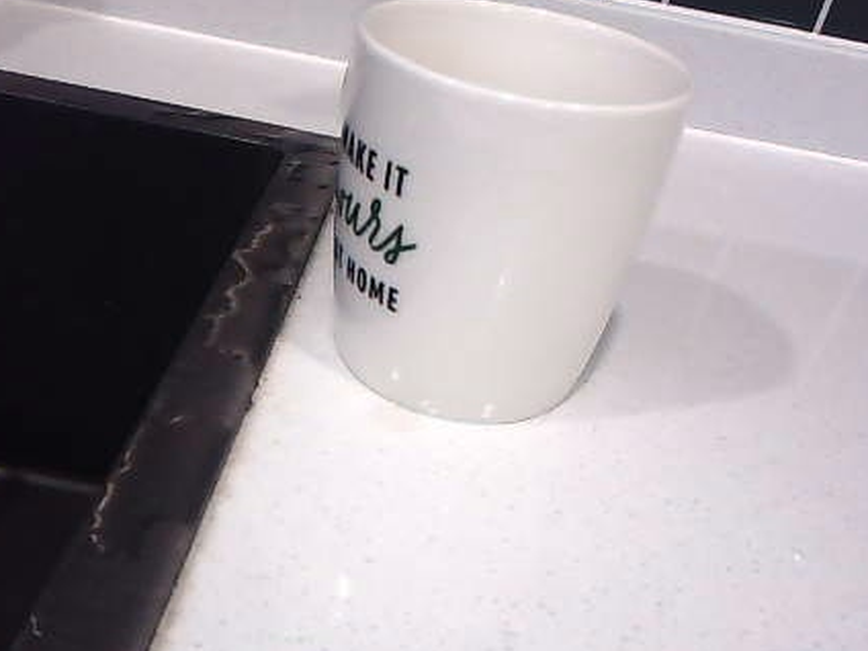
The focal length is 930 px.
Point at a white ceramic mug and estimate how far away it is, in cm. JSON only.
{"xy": [514, 132], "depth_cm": 21.0}
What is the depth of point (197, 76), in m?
0.449
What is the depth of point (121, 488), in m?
0.212
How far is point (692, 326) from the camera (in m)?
0.328
